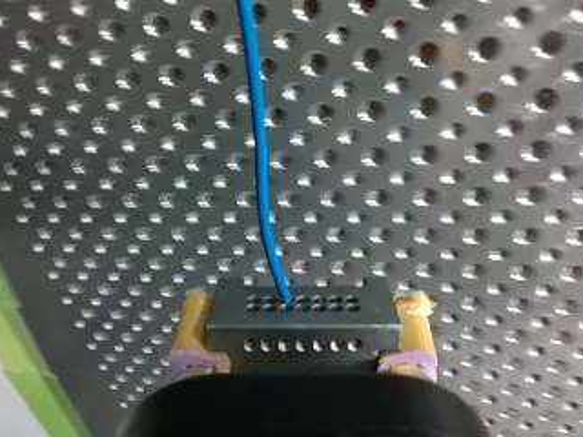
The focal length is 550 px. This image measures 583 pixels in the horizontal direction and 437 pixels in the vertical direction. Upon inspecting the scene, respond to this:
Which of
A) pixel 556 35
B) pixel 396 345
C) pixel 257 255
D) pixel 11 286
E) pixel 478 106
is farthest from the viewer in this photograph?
pixel 11 286

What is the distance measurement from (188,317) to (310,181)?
0.127 meters

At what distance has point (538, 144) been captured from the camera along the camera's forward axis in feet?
0.673

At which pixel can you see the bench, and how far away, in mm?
(501, 182), 217 mm

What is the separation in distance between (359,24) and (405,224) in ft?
0.288

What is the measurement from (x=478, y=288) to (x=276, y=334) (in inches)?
6.44

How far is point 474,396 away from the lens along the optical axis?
0.964ft

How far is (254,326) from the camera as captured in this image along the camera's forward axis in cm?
11.3

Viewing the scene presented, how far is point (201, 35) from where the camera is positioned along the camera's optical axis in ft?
0.695

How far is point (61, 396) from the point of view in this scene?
1.303 ft

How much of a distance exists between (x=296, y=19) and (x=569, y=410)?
9.38 inches

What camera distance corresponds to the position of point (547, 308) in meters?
0.247

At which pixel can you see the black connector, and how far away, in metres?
[301, 332], 0.113 metres

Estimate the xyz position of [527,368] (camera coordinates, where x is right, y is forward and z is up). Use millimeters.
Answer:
(118, 273, -75)

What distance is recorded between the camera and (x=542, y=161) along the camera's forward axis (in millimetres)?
208

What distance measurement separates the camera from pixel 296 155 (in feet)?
0.762

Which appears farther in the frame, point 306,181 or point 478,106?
point 306,181

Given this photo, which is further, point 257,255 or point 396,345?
point 257,255

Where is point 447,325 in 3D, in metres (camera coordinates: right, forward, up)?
(0.076, 0.268, -0.052)
